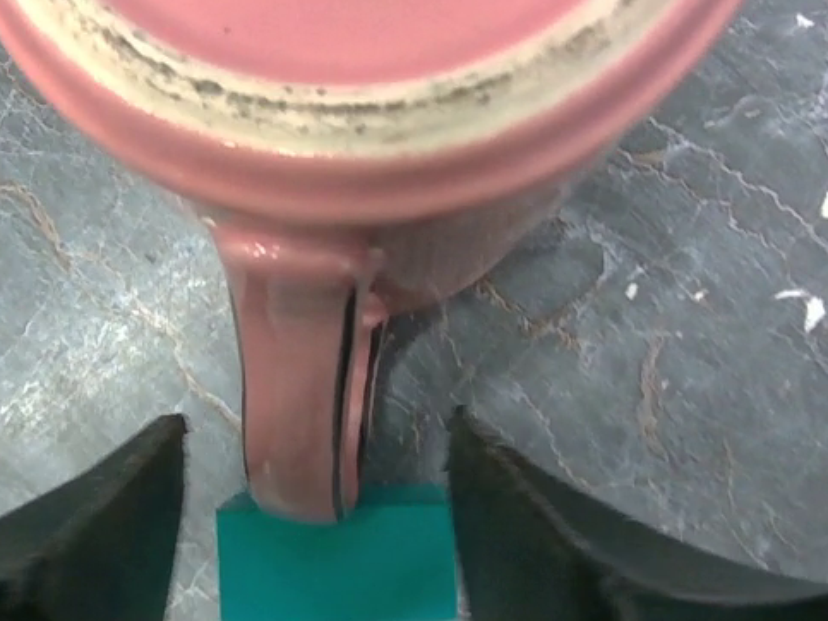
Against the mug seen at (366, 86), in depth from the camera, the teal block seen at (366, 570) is farther.
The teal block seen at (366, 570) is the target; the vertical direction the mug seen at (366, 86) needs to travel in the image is down.
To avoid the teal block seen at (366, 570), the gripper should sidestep left.
